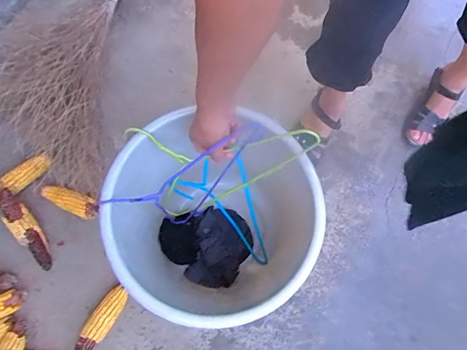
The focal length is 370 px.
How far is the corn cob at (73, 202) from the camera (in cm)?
82.0
